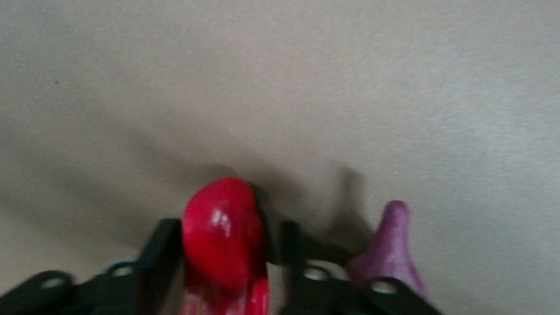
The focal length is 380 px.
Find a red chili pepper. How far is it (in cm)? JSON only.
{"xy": [226, 290], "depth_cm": 12.4}
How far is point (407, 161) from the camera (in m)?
0.143
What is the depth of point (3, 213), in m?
0.152
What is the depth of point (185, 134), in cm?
14.3
